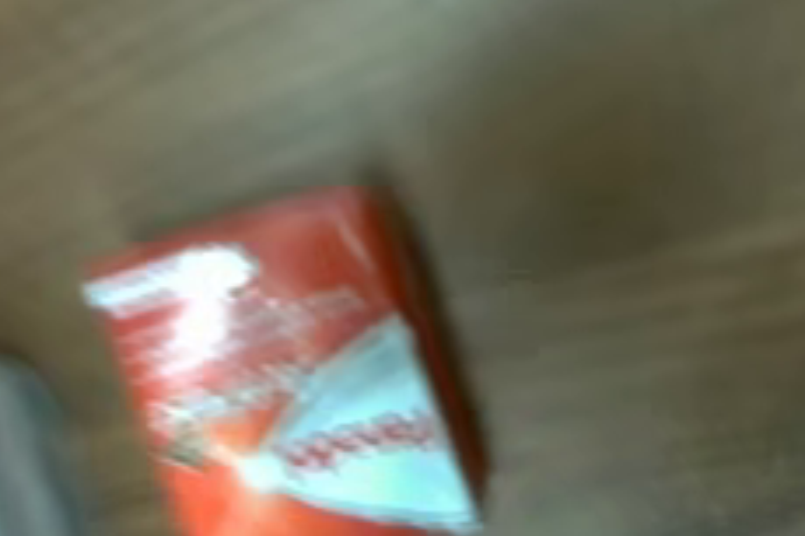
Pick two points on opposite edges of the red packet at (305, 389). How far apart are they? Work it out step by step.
Physical size ~ 7.1 cm
Edges: (154, 448), (431, 340)
Size in pixels = sqrt((431 - 154)**2 + (448 - 340)**2) = 297 px
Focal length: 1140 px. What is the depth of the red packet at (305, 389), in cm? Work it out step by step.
Depth = focal length * physical size / size in pixels = 1140 * 7.1 / 297 = 27.3 cm
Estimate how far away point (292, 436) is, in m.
0.268
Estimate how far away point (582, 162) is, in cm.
28.3
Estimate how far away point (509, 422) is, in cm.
29.3
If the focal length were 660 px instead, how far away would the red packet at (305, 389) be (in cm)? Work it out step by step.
Depth = focal length * physical size / size in pixels = 660 * 7.1 / 297 = 15.8 cm
